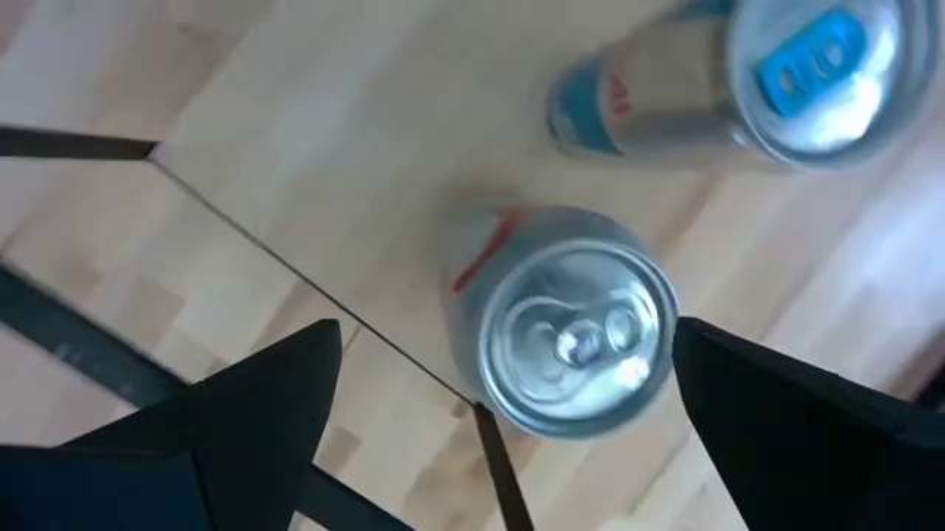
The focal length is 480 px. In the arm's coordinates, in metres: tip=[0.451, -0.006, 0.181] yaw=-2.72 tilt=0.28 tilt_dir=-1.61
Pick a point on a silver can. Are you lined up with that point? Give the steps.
Silver can: pixel (569, 342)
Going straight down, the gripper lands at: (505, 333)
Gap right in the image ≈ 0.017 m
Gap up in the image ≈ -0.003 m
Image right, in the arm's axes = (cos(yaw), sin(yaw)) = (cos(-2.72), sin(-2.72)) = (-0.912, -0.409)
Image up, in the arm's axes = (-sin(yaw), cos(yaw)) = (0.409, -0.912)
Move = gap right * image right + gap up * image up = 0.017 * (-0.912, -0.409) + (-0.003) * (0.409, -0.912) = (-0.017, -0.004) m
Goal = tip + move = (0.451, -0.006) + (-0.017, -0.004) = (0.434, -0.010) m
Length of the move = sqrt((-0.017)^2 + (-0.004)^2) = 0.017 m
Lined up (within 0.02 m)? 0.017 < 0.02, so yes
